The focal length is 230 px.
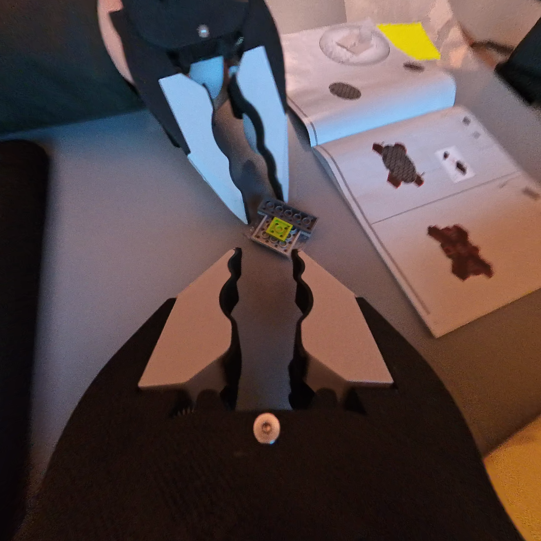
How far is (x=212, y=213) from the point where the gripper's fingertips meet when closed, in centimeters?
7.3

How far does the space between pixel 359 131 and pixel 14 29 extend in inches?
11.26

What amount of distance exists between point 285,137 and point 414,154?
0.139m

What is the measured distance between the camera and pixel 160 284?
0.171 m

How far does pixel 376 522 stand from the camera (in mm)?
38

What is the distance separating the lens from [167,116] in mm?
140

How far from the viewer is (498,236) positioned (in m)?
0.191

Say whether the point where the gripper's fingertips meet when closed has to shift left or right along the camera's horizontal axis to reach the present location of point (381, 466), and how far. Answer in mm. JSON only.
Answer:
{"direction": "right", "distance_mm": 23}

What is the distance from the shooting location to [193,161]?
0.501 feet

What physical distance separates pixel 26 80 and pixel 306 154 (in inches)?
9.46

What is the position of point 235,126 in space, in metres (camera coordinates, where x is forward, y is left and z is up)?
(0.233, 0.036, 0.147)

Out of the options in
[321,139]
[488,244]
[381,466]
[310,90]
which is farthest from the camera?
[310,90]

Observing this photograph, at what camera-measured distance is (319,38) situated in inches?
11.55

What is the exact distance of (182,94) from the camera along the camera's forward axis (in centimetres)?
14.0

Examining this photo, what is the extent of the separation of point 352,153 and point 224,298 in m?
0.198

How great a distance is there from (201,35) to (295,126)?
123 millimetres

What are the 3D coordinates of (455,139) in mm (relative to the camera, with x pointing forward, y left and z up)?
(228, -186, 131)

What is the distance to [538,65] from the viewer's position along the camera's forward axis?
10.55 inches

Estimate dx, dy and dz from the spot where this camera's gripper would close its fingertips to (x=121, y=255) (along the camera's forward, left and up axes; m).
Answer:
(0.026, 0.116, -0.002)

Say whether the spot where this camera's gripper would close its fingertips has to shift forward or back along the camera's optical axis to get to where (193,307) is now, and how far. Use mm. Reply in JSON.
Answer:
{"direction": "back", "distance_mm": 65}

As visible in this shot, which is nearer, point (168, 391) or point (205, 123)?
point (168, 391)

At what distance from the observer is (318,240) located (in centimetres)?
18.7

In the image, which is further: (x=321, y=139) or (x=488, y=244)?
(x=321, y=139)

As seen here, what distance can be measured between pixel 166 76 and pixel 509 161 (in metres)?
0.308

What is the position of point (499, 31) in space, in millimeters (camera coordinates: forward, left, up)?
(310, -312, 326)

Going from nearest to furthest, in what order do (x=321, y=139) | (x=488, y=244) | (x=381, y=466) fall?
(x=381, y=466), (x=488, y=244), (x=321, y=139)

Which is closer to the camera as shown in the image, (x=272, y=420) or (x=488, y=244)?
(x=272, y=420)
